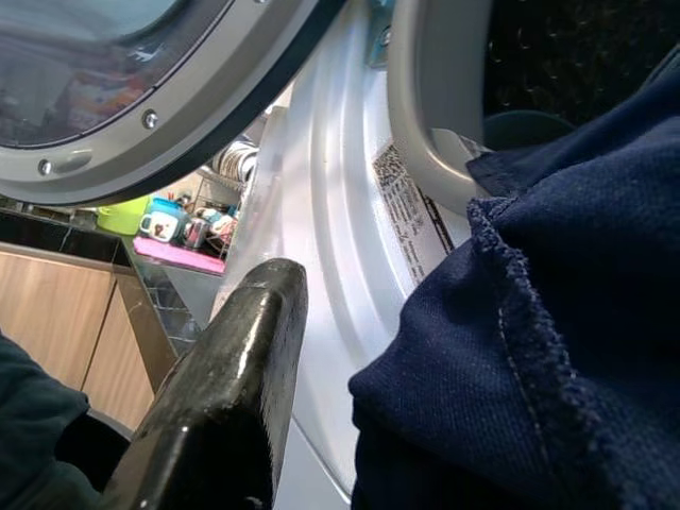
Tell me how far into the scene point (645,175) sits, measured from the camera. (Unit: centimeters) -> About 6.4 centimeters
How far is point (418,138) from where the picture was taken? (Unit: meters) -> About 0.186 meters
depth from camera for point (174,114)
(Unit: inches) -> About 9.0 inches
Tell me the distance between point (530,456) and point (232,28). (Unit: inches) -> About 9.1 inches
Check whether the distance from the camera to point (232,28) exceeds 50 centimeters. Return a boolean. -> False
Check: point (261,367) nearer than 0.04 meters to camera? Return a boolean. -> False
